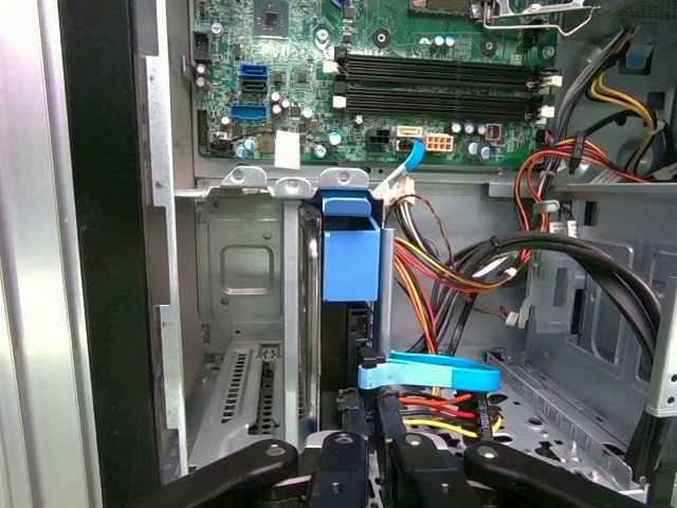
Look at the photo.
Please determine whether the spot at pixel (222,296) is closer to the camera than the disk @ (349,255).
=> no
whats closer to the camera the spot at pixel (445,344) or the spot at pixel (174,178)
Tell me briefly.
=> Looks like the spot at pixel (174,178).
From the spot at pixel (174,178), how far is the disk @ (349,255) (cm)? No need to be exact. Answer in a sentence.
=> It comes to 6 centimeters.
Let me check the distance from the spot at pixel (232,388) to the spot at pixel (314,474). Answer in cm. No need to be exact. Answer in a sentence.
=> The distance is about 16 centimeters.
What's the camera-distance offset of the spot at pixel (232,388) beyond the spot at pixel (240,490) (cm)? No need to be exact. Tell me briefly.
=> 15 centimeters farther.
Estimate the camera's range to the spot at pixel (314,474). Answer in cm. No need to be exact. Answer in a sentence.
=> I'd say 10 centimeters.
